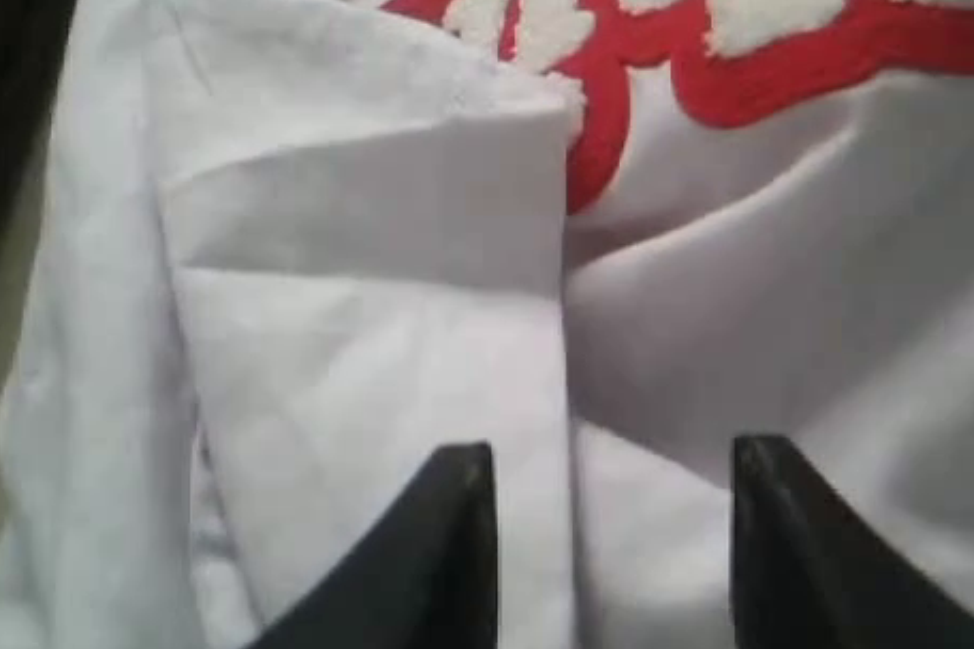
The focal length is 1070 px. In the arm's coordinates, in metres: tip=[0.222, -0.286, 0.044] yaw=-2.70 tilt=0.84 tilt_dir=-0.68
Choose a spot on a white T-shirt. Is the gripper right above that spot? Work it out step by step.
White T-shirt: pixel (605, 124)
Spot straight below the gripper: (737, 576)
Error right in the picture ~ -0.022 m
Error up in the picture ~ 0.078 m
Picture right, in the arm's axes = (cos(yaw), sin(yaw)) = (cos(-2.70), sin(-2.70)) = (-0.904, -0.427)
Picture up, in the arm's axes = (-sin(yaw), cos(yaw)) = (0.427, -0.904)
Move = error right * picture right + error up * picture up = -0.022 * (-0.904, -0.427) + 0.078 * (0.427, -0.904) = (0.053, -0.061) m
Target = tip + move = (0.222, -0.286) + (0.053, -0.061) = (0.275, -0.347) m
Distance to move = sqrt(0.053**2 + (-0.061)**2) = 0.081 m
Lined up (within 0.02 m)? 0.081 >= 0.02, so no
